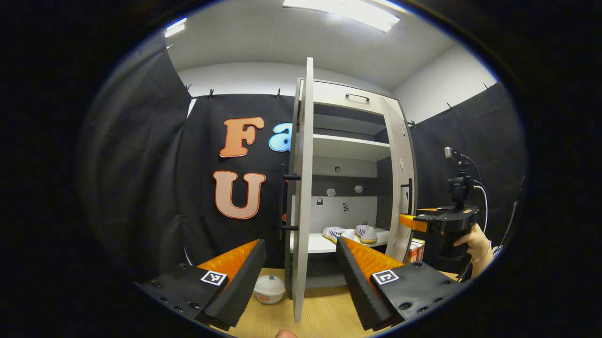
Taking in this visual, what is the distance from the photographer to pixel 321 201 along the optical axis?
75.2cm

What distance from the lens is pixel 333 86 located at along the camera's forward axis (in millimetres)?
537

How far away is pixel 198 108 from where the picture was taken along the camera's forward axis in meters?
0.747

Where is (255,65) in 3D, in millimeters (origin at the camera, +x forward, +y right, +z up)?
(1498, -627, 1666)

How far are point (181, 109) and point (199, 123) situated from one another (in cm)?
17.8

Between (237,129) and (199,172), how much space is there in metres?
0.348

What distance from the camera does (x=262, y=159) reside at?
2.508 ft

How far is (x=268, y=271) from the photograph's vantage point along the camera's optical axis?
2.053ft

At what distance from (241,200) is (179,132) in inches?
22.59

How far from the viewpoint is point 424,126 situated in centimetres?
103.4

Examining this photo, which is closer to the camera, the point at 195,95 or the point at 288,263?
the point at 288,263

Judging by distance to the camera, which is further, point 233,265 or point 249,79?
point 249,79

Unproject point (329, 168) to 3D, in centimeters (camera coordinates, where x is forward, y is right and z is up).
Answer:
(76.9, 15.1, 1.6)

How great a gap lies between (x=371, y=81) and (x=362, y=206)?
218.0 centimetres

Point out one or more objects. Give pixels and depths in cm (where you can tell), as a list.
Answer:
- cabinet (348, 141): 53.7 cm
- bowl (269, 289)

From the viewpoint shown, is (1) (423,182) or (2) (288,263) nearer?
(2) (288,263)

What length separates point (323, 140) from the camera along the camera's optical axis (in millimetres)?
544

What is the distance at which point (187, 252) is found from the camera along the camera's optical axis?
516 mm
